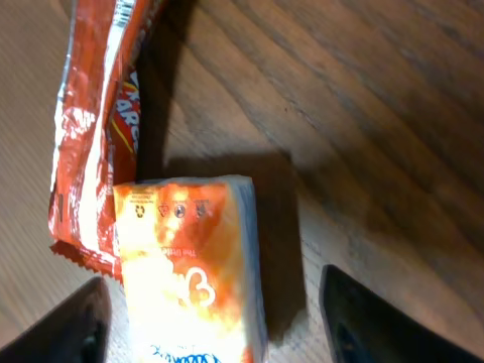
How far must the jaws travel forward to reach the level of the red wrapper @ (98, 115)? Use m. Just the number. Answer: 0.053
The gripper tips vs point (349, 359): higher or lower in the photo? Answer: higher
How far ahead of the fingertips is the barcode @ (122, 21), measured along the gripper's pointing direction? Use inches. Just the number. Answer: 2.2
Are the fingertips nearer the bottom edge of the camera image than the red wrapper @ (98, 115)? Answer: yes
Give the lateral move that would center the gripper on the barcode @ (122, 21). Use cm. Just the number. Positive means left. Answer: +3.0
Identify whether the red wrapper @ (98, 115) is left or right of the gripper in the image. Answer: left
